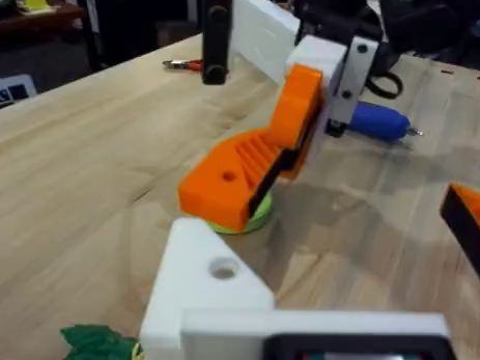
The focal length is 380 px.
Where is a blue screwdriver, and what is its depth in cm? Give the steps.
Pixel: (377, 119)
Opposite edges: (382, 140), (392, 109)
Span in the image = sqrt((392 - 382)^2 + (140 - 109)^2) = 33 px
Actual span: about 4.8 cm
Depth = focal length * actual span / span in the image = 380 * 4.8 / 33 = 55.3 cm
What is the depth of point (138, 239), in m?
0.379
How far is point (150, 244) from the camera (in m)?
0.374
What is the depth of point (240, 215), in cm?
19.2
